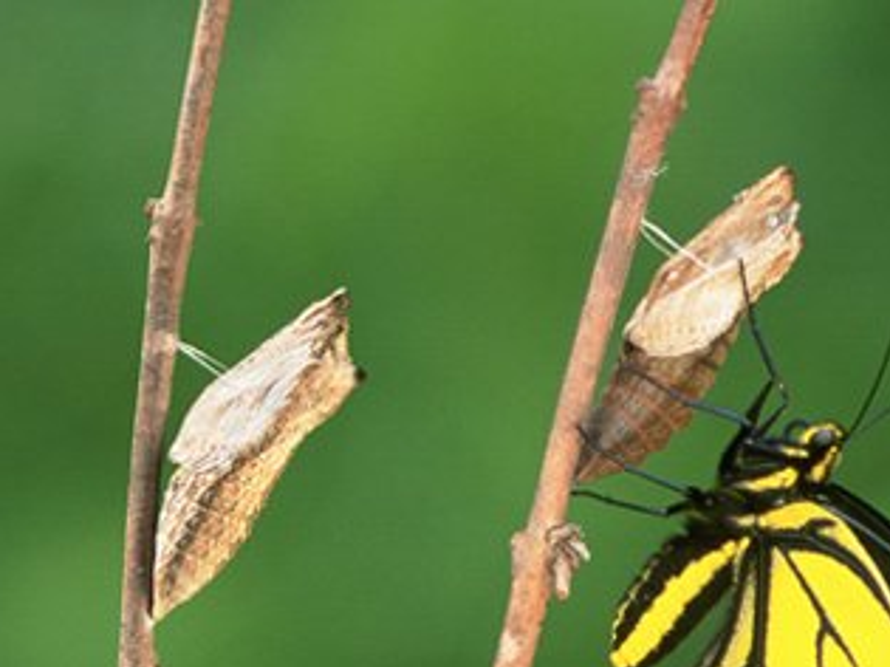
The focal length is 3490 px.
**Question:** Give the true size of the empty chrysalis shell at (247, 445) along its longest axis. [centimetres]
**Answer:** 2.7

